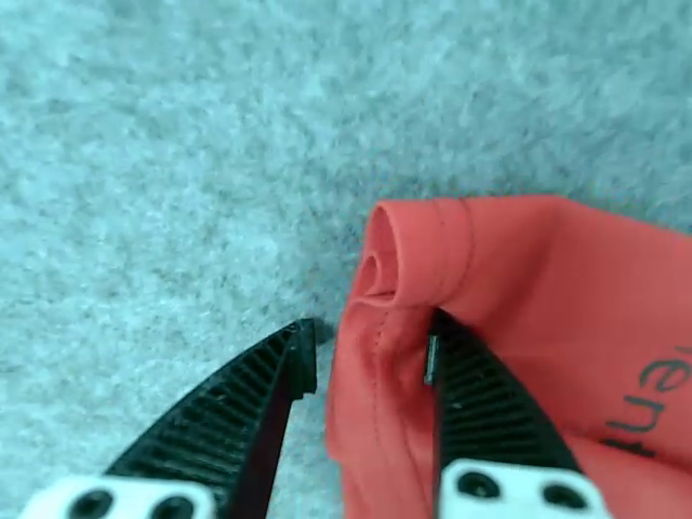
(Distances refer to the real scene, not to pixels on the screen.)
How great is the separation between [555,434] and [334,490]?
0.082 m

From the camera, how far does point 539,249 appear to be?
107mm

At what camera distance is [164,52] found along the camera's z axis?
97 mm

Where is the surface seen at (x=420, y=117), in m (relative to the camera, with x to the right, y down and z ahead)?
(0.018, -0.028, 0.101)

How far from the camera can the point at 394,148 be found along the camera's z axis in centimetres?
10.4

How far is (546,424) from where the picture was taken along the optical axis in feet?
0.290

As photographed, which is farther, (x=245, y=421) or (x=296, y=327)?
(x=296, y=327)

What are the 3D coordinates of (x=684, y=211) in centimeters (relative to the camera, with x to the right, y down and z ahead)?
(7.7, -1.0, 10.9)

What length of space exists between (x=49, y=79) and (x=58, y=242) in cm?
3.6

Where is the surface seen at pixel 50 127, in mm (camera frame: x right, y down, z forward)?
(-59, -27, 103)

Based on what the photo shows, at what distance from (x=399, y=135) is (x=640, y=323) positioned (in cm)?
7.1

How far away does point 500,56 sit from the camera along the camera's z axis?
0.096 meters

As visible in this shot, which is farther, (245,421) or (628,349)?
(628,349)

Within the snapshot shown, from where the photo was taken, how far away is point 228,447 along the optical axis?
0.283 ft

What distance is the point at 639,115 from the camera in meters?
0.100

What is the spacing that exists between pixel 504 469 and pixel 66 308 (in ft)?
0.342

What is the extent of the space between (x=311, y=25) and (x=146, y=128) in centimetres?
4.0

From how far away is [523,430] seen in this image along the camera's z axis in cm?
8.7

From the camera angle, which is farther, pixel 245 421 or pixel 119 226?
pixel 119 226

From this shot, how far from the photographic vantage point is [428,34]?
0.095m
